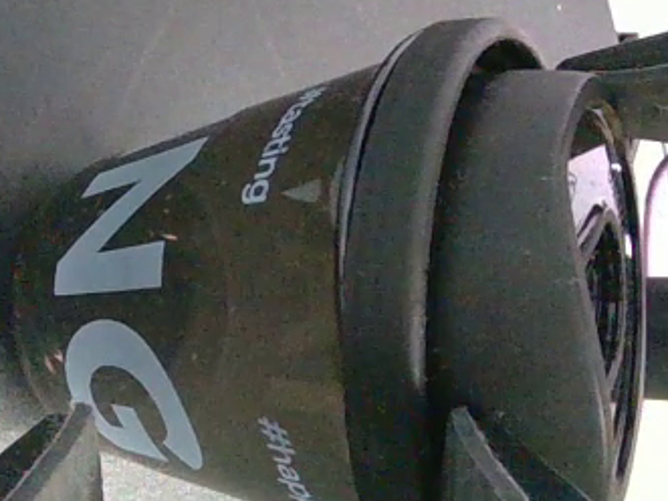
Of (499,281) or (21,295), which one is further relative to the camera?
(21,295)

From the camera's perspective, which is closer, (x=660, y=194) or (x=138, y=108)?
(x=138, y=108)

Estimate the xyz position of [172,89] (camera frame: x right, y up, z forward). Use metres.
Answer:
(-0.042, 0.042, 0.201)

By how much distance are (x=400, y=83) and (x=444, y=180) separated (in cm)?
1.5

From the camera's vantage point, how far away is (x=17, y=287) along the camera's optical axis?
15.6 cm

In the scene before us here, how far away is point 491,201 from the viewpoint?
0.097m

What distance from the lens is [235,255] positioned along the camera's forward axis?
0.114m

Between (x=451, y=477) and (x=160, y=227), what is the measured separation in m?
0.061

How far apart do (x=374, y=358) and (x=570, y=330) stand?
0.023m

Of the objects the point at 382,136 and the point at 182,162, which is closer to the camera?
the point at 382,136

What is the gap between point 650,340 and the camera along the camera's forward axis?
1.308 feet

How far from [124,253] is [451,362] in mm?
62

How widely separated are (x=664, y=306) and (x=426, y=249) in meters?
0.338

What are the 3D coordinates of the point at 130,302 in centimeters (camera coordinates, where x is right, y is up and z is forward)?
(-3.4, -0.8, 12.9)

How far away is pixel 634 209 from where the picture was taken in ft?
0.460

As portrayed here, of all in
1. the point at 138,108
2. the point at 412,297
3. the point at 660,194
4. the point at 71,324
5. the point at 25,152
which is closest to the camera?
the point at 412,297

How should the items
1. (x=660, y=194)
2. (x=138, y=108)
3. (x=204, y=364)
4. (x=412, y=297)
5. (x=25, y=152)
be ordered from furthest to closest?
(x=660, y=194) > (x=138, y=108) > (x=25, y=152) > (x=204, y=364) > (x=412, y=297)

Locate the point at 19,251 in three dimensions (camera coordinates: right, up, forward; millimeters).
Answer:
(-66, 0, 161)

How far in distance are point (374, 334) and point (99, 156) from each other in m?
0.108

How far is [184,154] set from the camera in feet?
0.449

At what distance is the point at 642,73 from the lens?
0.125 metres

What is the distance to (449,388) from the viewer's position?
0.097m

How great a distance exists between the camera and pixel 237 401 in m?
0.114
